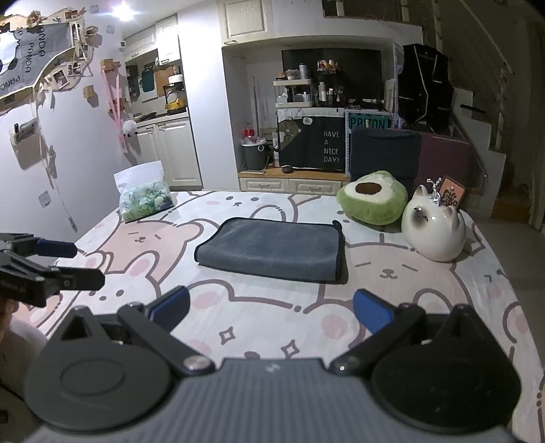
**whats closer to the camera the green avocado-shaped plush cushion located at (x=372, y=198) or the point at (x=477, y=133)**
Weighing the green avocado-shaped plush cushion located at (x=372, y=198) against the point at (x=477, y=133) for camera distance, the nearer is the green avocado-shaped plush cushion located at (x=372, y=198).

**whats closer to the camera the point at (x=321, y=81) or the point at (x=172, y=151)**
Weighing the point at (x=321, y=81) against the point at (x=172, y=151) for camera distance, the nearer is the point at (x=321, y=81).

**whats closer to the camera the point at (x=387, y=64) or the point at (x=413, y=158)**
Weighing the point at (x=387, y=64) against the point at (x=413, y=158) for camera distance, the nearer is the point at (x=413, y=158).

**What distance is the point at (x=198, y=176) from the camera at (m)?**
Relative to the camera, the point at (x=198, y=176) sits at a depth of 2.62 m.

**I want to know how far the point at (x=193, y=189) is from the camera. Answer in m.**
The point at (x=193, y=189) is at a depth of 2.73 m.

**Estimate the distance that separates the point at (x=198, y=176) and the green avocado-shaped plush cushion located at (x=372, y=198). Answer in m.**
Measured point to point, the point at (x=198, y=176) and the green avocado-shaped plush cushion located at (x=372, y=198) are 2.36 m apart.

